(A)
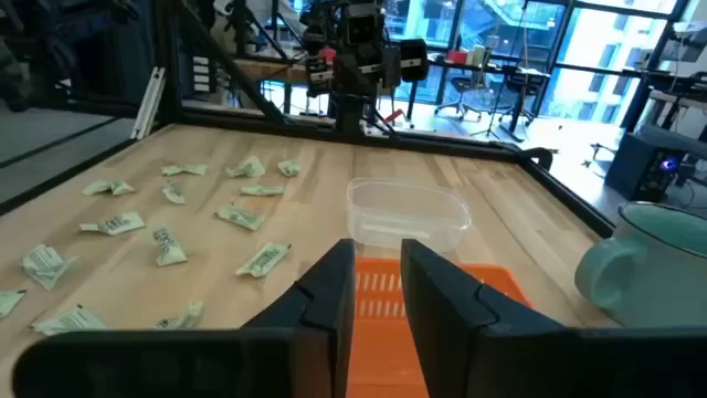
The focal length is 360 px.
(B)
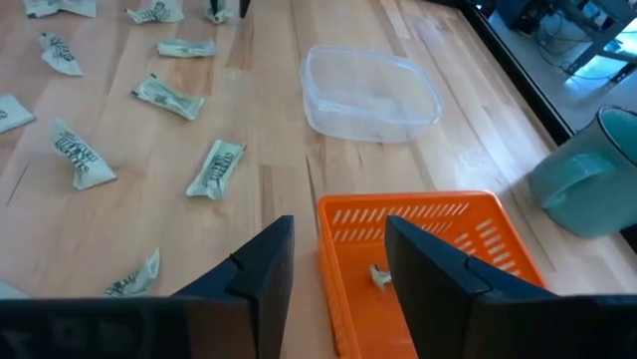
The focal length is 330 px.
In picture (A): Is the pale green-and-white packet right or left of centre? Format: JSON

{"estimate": "left"}

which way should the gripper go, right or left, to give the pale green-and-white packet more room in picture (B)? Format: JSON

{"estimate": "right"}

